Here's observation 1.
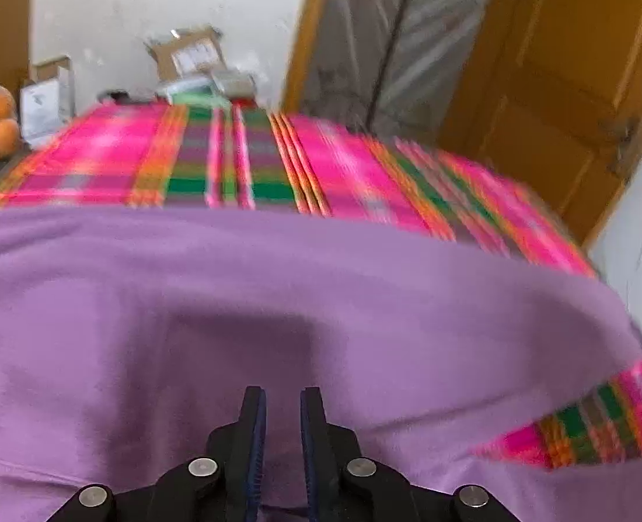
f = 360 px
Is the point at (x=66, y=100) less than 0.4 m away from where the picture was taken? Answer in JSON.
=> {"answer": false}
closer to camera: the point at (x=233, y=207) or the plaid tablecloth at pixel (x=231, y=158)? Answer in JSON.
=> {"answer": "point at (x=233, y=207)"}
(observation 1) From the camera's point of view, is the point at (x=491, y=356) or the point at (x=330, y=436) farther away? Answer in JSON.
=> {"answer": "point at (x=491, y=356)"}
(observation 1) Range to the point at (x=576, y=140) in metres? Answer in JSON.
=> {"answer_m": 0.852}
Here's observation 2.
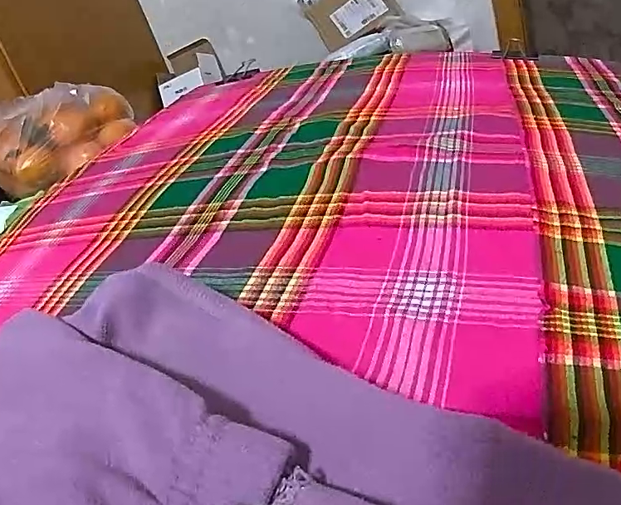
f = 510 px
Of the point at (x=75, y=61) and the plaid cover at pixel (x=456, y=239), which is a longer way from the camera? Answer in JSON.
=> {"answer": "point at (x=75, y=61)"}
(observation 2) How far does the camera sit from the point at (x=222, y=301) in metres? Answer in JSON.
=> {"answer_m": 0.191}
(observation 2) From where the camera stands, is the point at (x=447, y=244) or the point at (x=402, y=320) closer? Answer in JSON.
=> {"answer": "point at (x=402, y=320)"}
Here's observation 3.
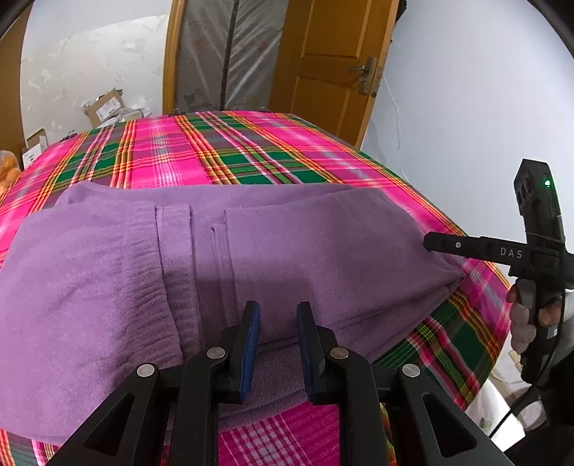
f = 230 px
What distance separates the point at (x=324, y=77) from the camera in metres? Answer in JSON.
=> {"answer_m": 1.037}
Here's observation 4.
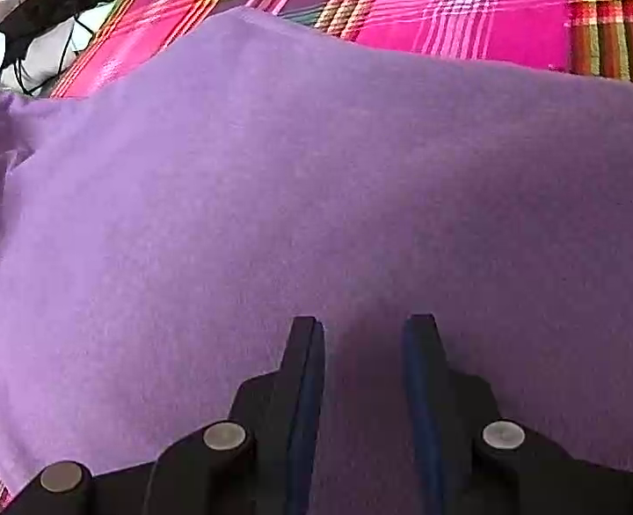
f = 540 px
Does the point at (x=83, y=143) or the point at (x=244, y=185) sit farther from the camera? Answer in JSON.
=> {"answer": "point at (x=83, y=143)"}
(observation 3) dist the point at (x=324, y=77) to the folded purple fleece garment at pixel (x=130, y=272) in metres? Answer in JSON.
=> {"answer_m": 1.296}
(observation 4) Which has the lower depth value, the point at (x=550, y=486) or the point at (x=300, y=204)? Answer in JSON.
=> {"answer": "point at (x=550, y=486)"}
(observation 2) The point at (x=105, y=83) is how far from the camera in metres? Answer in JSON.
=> {"answer_m": 1.236}
